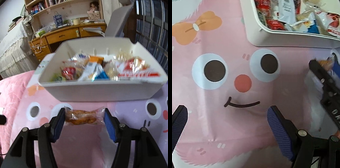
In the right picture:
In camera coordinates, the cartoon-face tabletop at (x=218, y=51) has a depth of 0.22 metres.
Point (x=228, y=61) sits 0.23 metres from the camera.
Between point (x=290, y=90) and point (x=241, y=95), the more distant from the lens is point (x=290, y=90).
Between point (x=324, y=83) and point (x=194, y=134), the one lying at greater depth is point (x=194, y=134).
